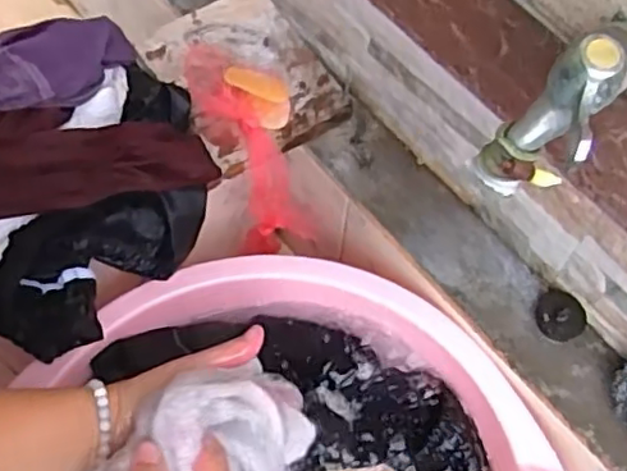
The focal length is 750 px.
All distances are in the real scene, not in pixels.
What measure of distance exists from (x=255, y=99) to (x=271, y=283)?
5.94 inches

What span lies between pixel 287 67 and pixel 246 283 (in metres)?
0.199

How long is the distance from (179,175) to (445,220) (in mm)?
216

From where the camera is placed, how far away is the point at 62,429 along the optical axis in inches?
16.80

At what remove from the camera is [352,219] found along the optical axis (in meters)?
0.610

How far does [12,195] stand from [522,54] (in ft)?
1.114

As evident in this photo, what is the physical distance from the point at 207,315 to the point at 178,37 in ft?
0.802

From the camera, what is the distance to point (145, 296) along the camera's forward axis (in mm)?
566

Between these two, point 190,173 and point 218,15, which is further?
point 218,15

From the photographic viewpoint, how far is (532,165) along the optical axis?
0.366 meters

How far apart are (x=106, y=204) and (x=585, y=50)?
0.350m

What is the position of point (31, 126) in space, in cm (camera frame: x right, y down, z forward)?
(-18.6, -7.2, 50.2)

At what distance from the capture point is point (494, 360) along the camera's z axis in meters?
0.557

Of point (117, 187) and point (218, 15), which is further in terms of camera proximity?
point (218, 15)

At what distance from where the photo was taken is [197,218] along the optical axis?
0.561 meters

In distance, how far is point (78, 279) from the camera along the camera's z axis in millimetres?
533

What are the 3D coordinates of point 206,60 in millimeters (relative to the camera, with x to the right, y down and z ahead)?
(-92, -150, 653)

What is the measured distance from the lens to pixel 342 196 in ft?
2.016

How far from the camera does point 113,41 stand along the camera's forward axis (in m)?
0.579

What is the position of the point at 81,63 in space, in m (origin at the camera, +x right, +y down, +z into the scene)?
(-0.162, -0.120, 0.531)

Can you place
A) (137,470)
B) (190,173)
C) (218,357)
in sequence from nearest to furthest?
(137,470)
(218,357)
(190,173)

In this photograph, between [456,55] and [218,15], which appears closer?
[456,55]

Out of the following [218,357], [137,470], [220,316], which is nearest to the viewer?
[137,470]
